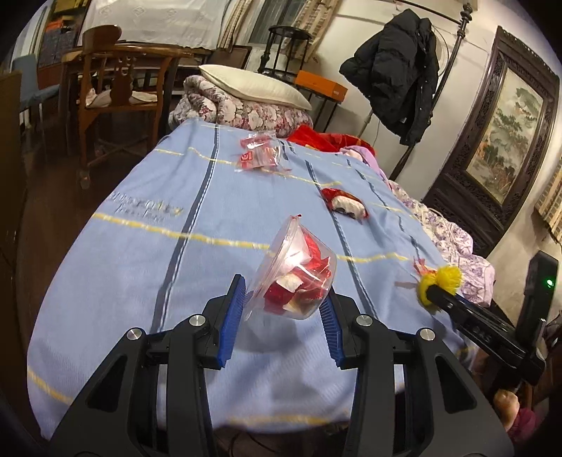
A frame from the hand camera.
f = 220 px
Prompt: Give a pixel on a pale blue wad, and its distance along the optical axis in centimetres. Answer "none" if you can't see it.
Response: none

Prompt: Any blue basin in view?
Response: no

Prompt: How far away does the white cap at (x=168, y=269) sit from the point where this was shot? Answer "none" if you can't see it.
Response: none

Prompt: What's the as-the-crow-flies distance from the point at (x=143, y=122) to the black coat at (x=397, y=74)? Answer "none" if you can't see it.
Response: 197.7 centimeters

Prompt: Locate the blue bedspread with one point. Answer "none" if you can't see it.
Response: (x=141, y=253)

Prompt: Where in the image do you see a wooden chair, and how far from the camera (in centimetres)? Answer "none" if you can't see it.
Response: (x=119, y=88), 57.0 centimeters

